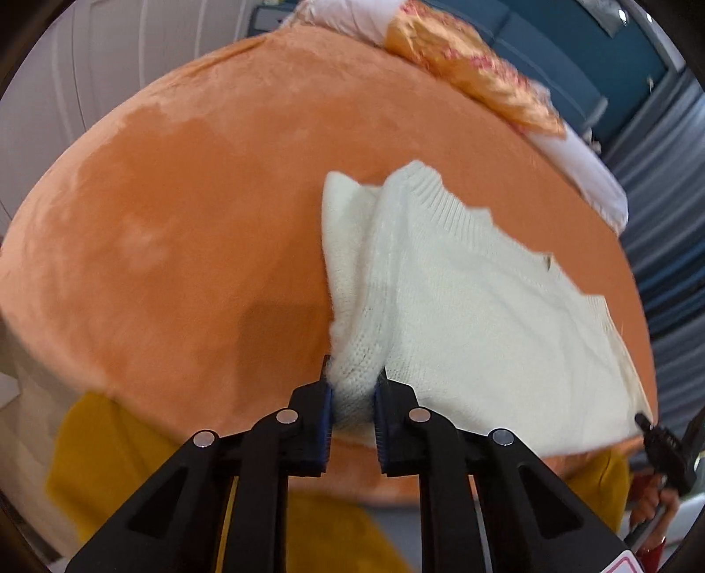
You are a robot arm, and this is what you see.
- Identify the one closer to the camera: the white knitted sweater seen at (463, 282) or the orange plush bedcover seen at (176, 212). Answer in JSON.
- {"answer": "orange plush bedcover"}
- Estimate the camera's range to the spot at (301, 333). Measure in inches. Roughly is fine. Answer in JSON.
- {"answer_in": 7}
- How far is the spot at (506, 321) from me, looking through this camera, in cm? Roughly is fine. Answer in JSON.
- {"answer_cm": 23}
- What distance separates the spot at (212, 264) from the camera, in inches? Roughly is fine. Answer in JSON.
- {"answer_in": 7}
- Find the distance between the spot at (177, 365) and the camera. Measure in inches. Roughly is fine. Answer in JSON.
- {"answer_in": 6}
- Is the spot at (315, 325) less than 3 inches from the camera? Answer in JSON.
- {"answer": false}
